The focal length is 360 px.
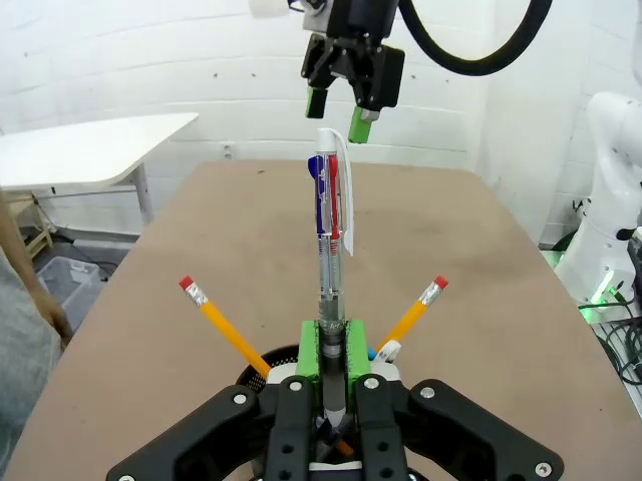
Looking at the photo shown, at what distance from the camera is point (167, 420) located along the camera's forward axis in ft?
0.84

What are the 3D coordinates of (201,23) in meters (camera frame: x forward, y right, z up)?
(1.376, -0.542, 1.010)

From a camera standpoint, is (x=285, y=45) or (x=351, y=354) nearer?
(x=351, y=354)

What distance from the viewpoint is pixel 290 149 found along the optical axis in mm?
1699

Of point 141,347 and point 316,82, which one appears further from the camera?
point 316,82

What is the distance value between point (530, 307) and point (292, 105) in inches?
56.99

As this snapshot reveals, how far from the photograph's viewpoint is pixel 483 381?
297mm

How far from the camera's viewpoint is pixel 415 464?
0.23m

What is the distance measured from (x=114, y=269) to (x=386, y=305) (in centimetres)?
187.7

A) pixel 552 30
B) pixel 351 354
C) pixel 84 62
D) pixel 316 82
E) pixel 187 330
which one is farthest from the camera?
pixel 84 62

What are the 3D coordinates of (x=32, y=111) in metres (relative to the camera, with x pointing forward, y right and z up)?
(1.575, -1.722, 0.802)

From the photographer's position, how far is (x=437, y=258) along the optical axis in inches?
18.04

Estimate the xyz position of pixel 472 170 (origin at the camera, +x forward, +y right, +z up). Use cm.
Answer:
(165.7, 74.9, 36.8)

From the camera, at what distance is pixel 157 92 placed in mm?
1560

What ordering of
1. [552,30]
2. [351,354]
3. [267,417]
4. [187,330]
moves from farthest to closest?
[552,30] → [187,330] → [351,354] → [267,417]

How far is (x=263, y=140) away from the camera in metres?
1.68

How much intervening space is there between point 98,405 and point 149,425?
5.7 centimetres

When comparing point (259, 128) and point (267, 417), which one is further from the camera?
point (259, 128)

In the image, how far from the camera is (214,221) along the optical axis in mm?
520

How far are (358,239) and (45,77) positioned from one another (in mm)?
2103

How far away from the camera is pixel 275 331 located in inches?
13.78

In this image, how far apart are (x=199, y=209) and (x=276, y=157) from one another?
1227 mm

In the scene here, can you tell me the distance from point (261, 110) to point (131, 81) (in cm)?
70.2
